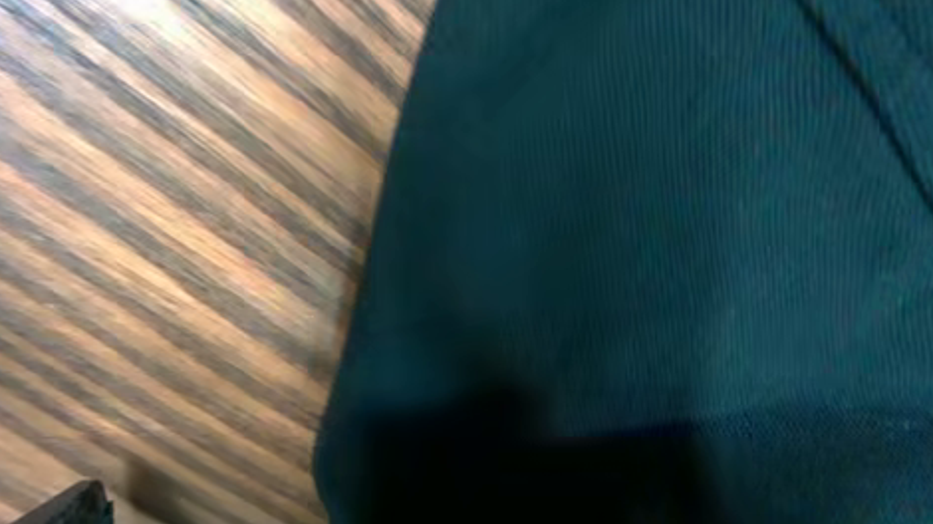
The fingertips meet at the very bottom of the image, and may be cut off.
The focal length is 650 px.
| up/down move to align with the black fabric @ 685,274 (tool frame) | 3.0 centimeters up |
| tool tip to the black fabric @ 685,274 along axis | 2.0 centimeters |
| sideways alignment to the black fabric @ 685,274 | 5.0 centimeters to the right |
